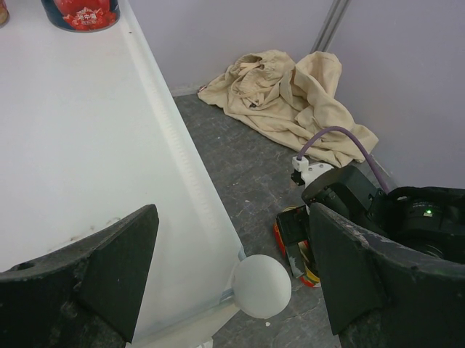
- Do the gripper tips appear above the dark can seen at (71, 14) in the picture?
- No.
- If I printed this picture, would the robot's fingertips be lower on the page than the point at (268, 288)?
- No.
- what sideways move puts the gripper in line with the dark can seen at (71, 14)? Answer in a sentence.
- That's 156 mm left.
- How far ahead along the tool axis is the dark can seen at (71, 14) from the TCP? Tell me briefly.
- Still 212 mm.
